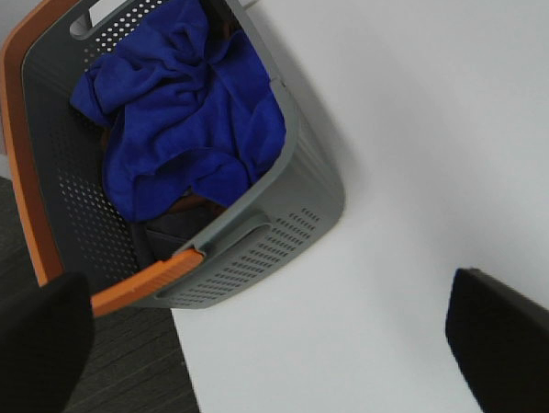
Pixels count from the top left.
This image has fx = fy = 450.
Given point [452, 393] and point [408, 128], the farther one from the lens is point [408, 128].
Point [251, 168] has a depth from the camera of 0.500 m.
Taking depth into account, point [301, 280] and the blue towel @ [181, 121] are 0.234 m apart.
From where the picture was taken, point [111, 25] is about 0.550 m away.
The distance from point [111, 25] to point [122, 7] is 0.025 m.
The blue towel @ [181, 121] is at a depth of 0.541 m.
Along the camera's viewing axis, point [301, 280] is 0.497 m out.
